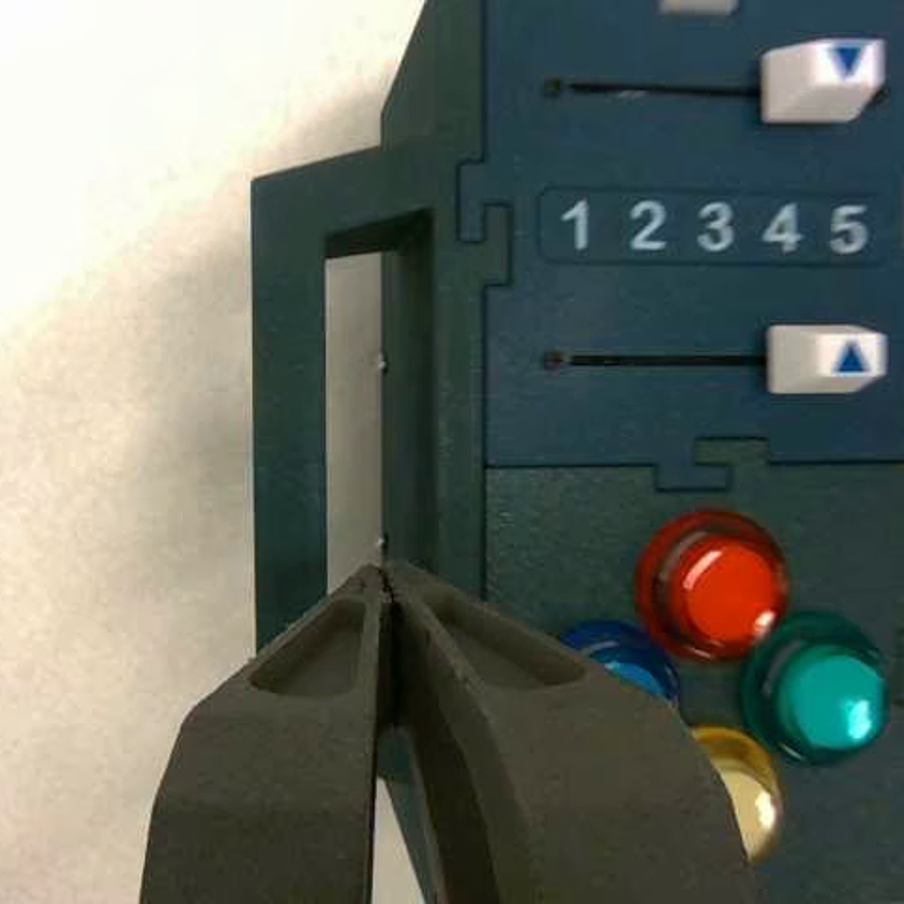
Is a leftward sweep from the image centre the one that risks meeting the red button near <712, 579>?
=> no
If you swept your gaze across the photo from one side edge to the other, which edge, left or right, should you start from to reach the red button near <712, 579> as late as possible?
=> left
